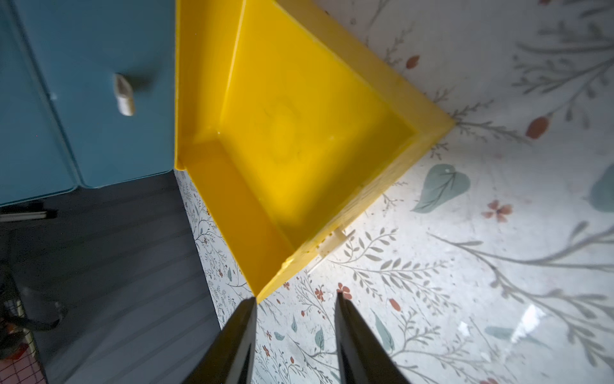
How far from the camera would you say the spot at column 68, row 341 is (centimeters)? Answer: 42.1 cm
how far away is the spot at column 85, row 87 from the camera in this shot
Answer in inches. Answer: 5.4 in
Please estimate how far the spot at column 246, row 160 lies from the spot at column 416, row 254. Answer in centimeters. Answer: 19.5 cm
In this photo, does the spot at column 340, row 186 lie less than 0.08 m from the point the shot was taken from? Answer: no
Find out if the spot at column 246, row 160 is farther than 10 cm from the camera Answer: yes
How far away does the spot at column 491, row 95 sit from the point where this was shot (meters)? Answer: 0.098 m
